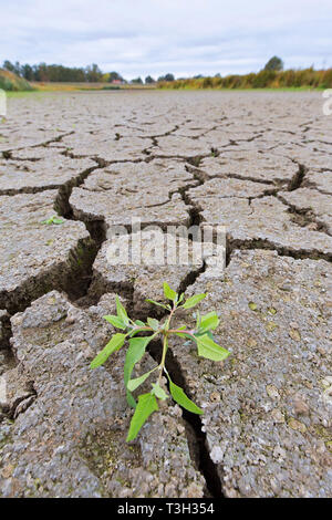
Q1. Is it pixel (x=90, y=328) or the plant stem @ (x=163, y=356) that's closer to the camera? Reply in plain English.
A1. the plant stem @ (x=163, y=356)

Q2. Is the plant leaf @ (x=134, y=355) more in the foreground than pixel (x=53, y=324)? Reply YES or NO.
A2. YES

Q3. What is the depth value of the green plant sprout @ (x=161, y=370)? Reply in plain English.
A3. Its depth is about 370 mm.

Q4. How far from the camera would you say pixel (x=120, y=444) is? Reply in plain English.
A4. The camera is 354 mm from pixel (x=120, y=444).

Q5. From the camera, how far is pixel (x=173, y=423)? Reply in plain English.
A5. It's roughly 364 mm from the lens.

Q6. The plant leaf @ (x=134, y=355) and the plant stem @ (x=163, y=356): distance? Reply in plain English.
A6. Somewhere around 30 mm.

